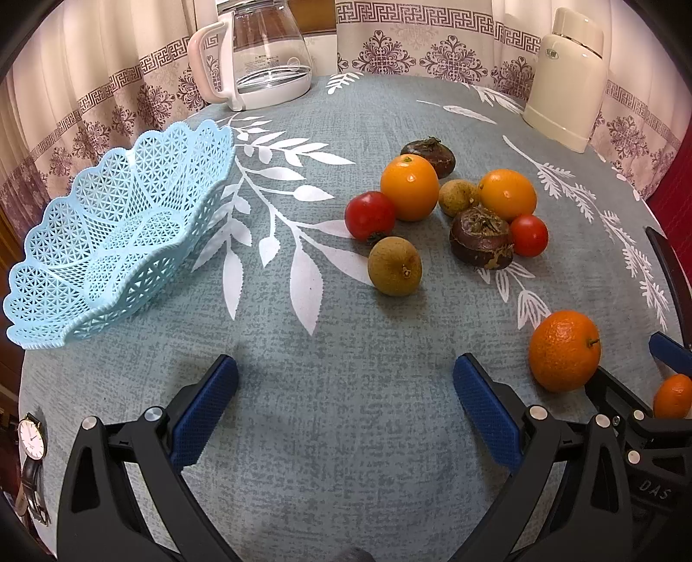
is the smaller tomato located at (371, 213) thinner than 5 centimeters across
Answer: Yep.
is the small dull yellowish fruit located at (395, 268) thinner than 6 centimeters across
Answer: Yep.
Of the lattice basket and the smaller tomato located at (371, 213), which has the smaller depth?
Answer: The smaller tomato.
